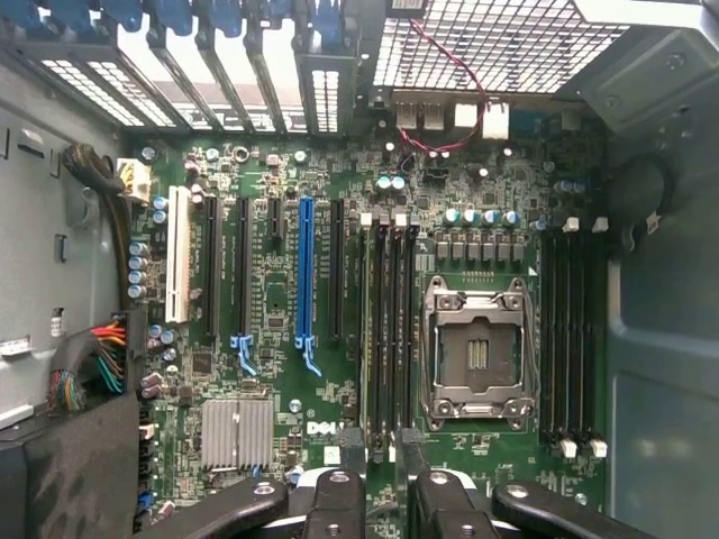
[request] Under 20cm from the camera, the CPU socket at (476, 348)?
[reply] Nope
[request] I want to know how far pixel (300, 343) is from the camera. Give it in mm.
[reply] Somewhere near 281mm.
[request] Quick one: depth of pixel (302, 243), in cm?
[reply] Approximately 28.8cm.
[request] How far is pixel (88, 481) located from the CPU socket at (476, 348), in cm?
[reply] I'd say 23.2cm.
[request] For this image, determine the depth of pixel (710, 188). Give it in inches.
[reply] 8.9in, roughly.
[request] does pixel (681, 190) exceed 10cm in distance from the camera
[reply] Yep
